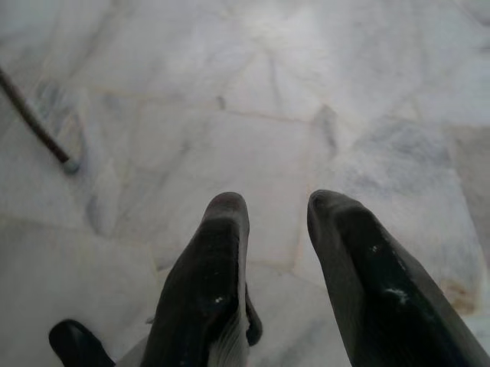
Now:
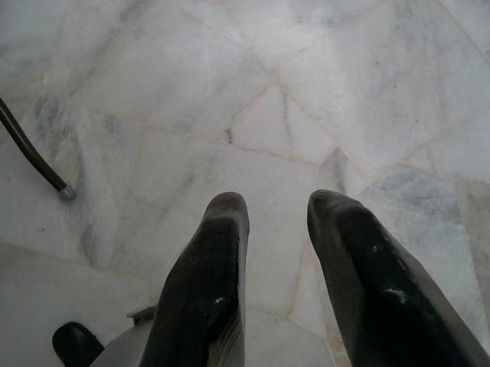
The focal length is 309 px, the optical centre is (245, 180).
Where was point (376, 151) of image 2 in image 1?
[363, 105]
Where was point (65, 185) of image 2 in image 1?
[68, 159]
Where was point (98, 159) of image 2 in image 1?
[98, 133]
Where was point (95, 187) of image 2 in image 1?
[97, 160]
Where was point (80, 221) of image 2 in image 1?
[85, 192]
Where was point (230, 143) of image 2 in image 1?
[223, 109]
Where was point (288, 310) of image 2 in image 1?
[289, 263]
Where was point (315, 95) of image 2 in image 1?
[300, 58]
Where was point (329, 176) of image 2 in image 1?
[319, 132]
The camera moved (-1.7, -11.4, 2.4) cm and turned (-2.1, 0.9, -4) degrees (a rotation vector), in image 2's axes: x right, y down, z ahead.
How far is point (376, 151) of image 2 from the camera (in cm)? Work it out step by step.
Match in image 1: (363, 105)
Lens distortion: small
Without the rotation = (363, 105) rotated by (2.1, -0.9, 4) degrees = (364, 102)
Disparity in y = 102 - 151 = -49 px
Pixels from centre = 102 - 180 = -78 px
Depth = (focal length · move down - pixels from centre · move ahead) / disparity = (309 · (-11.4) - (-78) · 2.4) / (-49) = (-3522.6 - (-187.2)) / (-49) = -3335.4 / (-49) = 68.1 cm
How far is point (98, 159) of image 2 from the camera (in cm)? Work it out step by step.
Match in image 1: (98, 133)
Lens distortion: small
Without the rotation = (98, 133) rotated by (2.1, -0.9, 4) degrees = (95, 110)
Disparity in y = 110 - 159 = -49 px
Pixels from centre = 110 - 180 = -70 px
Depth = (focal length · move down - pixels from centre · move ahead) / disparity = (309 · (-11.4) - (-70) · 2.4) / (-49) = (-3522.6 - (-168)) / (-49) = -3354.6 / (-49) = 68.5 cm
